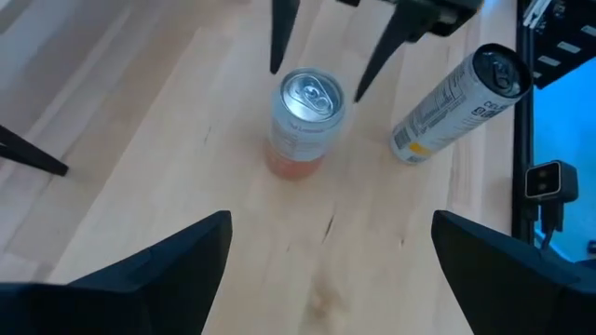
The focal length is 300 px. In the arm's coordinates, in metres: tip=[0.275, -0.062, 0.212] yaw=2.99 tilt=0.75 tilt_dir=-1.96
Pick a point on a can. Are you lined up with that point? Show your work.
Can: pixel (487, 84)
Spot straight below the gripper: (265, 266)
Error right in the image ≈ 0.159 m
Error up in the image ≈ 0.134 m
Image right, in the arm's axes = (cos(yaw), sin(yaw)) = (cos(2.99), sin(2.99)) = (-0.989, 0.151)
Image up, in the arm's axes = (-sin(yaw), cos(yaw)) = (-0.151, -0.989)
Move = error right × image right + error up × image up = 0.159 × (-0.989, 0.151) + 0.134 × (-0.151, -0.989) = (-0.177, -0.109) m
Goal = tip + move = (0.275, -0.062) + (-0.177, -0.109) = (0.098, -0.171) m
Distance to move = √((-0.177)² + (-0.109)²) = 0.208 m
Lined up (within 0.02 m)? 0.208 ≥ 0.02, so no
